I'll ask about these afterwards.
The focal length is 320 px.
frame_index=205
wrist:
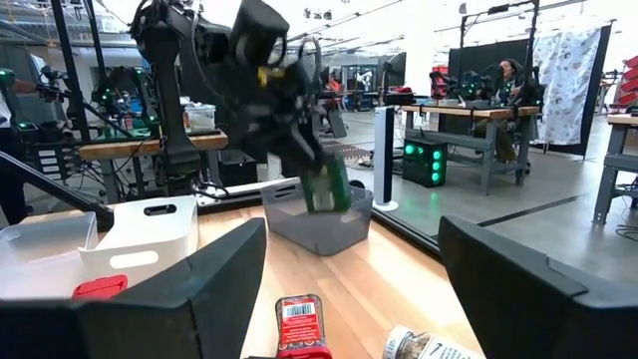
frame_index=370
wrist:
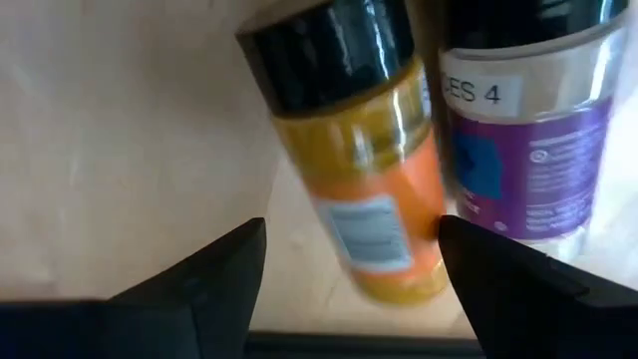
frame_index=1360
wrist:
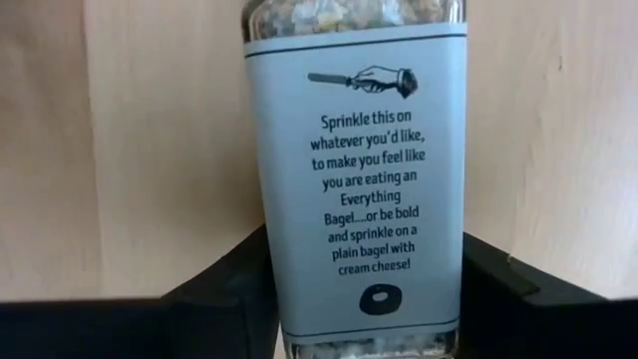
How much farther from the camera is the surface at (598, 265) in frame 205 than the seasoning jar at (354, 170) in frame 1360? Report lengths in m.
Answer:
1.99
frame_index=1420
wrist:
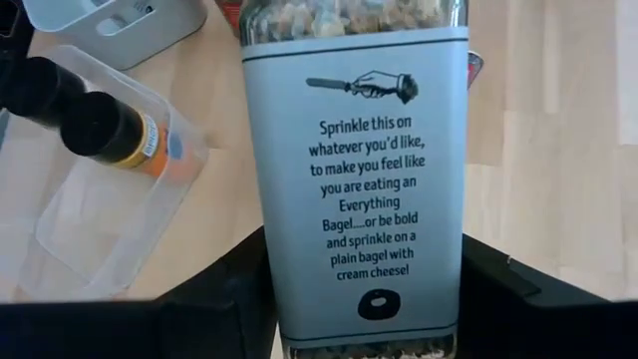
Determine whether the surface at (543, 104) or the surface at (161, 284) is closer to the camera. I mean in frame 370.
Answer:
surface at (161, 284)
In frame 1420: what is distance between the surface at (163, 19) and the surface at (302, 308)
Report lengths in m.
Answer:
0.34
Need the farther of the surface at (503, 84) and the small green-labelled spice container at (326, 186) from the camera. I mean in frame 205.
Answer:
surface at (503, 84)
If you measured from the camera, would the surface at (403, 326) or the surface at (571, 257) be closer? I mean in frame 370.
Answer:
surface at (571, 257)
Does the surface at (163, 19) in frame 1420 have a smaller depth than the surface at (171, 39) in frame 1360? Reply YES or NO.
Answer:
NO.
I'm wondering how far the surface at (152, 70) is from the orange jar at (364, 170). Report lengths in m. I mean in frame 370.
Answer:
0.08
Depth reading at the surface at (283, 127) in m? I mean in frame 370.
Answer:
0.09
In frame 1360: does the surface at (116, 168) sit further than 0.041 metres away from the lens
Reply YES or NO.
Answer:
YES.
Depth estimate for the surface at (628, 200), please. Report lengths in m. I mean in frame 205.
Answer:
3.08
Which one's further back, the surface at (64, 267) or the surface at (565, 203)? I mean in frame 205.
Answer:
surface at (565, 203)
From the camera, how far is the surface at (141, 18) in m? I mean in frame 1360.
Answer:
0.09
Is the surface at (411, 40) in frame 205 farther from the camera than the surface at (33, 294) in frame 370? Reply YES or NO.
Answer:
YES.
